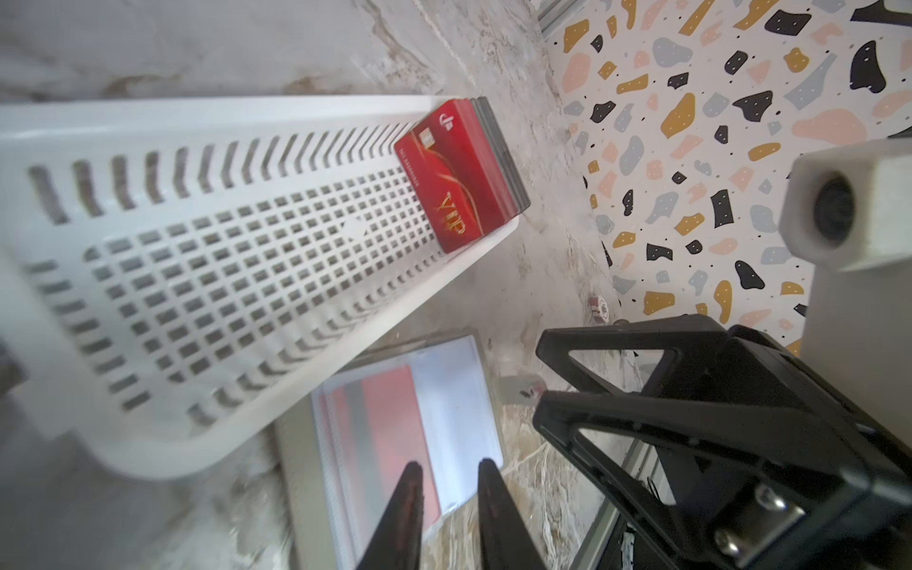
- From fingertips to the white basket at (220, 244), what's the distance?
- Distance from the claw tips to the white basket at (220, 244) is estimated at 13.6 centimeters.
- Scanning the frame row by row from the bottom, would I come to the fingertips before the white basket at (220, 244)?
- Yes.
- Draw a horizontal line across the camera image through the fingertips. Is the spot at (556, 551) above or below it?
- The spot at (556, 551) appears below the fingertips in the camera image.
